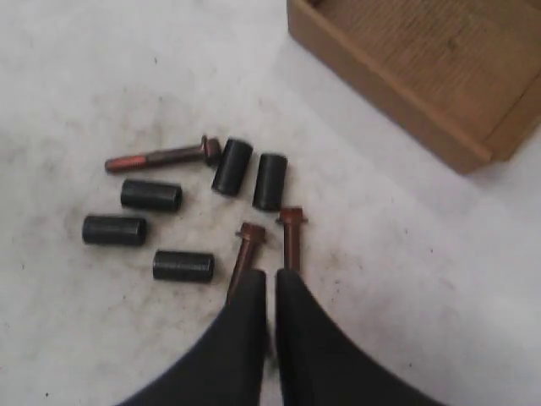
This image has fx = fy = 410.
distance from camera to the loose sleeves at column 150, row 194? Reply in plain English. The loose sleeves at column 150, row 194 lies at roughly 9.9 in from the camera.
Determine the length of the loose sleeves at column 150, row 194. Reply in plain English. The overall length of the loose sleeves at column 150, row 194 works out to 1.4 in.
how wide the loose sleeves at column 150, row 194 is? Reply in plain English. A gripper closing on the loose sleeves at column 150, row 194 needs an opening of about 0.7 in.
